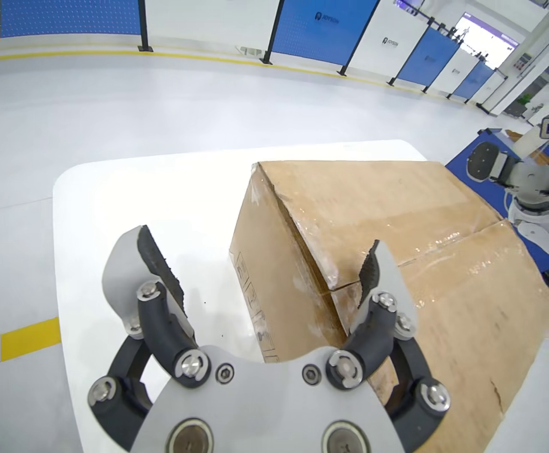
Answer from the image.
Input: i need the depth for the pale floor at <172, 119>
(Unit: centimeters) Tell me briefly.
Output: Maybe 149 cm.
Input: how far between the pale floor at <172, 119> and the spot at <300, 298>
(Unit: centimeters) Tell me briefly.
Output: Just about 176 cm.
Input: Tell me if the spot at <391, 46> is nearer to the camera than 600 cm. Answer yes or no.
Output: Yes.
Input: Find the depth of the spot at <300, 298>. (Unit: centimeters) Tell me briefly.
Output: Roughly 15 cm.
